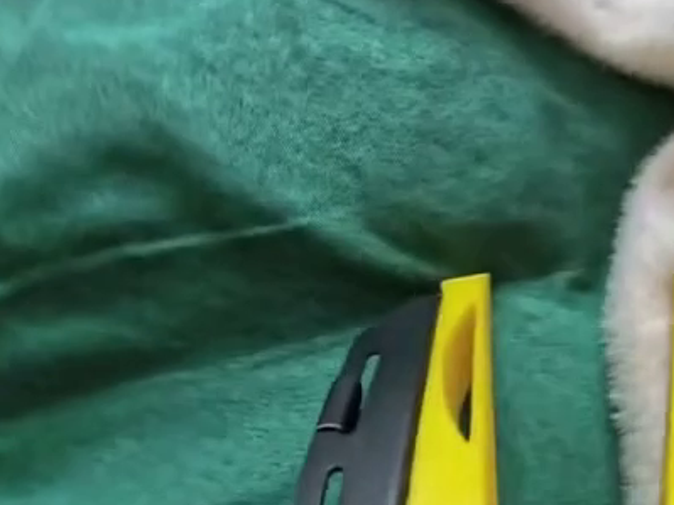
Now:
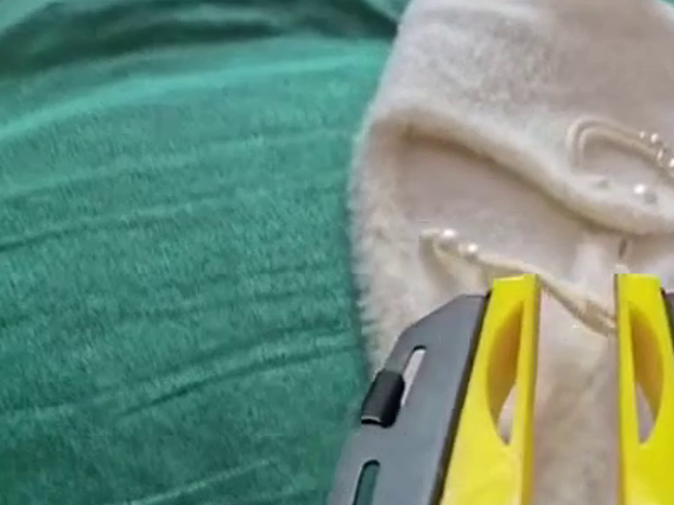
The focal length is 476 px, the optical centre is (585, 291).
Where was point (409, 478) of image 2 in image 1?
moved
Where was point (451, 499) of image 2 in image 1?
moved
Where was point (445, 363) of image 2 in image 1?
moved
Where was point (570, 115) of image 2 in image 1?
out of view
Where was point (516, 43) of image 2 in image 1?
out of view
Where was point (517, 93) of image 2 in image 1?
out of view
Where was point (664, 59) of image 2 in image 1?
out of view
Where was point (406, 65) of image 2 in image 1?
out of view
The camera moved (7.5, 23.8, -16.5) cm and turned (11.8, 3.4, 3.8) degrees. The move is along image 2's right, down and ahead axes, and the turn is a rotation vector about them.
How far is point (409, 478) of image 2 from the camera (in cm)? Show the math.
Same point in image 1: it moved, so can't triangulate
Depth by eye ≈ 7.2 cm
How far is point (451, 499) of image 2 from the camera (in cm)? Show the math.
Same point in image 1: it moved, so can't triangulate
Depth by eye ≈ 7.0 cm
